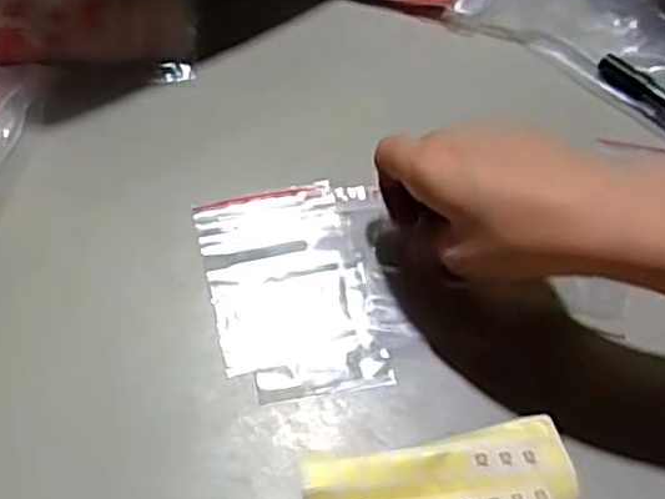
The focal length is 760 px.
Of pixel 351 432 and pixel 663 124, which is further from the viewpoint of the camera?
pixel 663 124

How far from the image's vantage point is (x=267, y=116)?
1.588ft

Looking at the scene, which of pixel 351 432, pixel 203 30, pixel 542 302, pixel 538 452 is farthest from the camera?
pixel 203 30

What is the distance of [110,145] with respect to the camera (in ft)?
1.499

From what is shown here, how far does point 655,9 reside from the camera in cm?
51.3

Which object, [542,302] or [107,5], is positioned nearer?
[542,302]

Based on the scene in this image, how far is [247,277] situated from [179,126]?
0.121 m

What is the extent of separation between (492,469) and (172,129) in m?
0.277

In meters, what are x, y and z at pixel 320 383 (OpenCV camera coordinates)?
(-0.007, 0.066, 0.382)

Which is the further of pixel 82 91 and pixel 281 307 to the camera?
pixel 82 91

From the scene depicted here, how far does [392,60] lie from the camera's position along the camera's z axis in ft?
1.679

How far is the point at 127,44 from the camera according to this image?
1.608 feet

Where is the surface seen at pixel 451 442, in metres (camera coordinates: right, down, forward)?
(0.049, 0.080, 0.326)

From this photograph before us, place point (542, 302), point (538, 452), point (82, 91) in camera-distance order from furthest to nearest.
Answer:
point (82, 91) > point (542, 302) > point (538, 452)

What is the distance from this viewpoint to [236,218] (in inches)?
17.06

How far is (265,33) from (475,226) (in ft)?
0.856

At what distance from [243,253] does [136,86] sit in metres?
0.147

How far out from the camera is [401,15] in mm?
539

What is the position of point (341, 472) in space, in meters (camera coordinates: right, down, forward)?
(0.003, 0.085, 0.295)

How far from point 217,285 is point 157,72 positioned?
0.164 meters

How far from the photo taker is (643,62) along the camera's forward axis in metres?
0.523

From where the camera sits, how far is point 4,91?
45.9 cm

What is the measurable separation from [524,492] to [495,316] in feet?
0.431
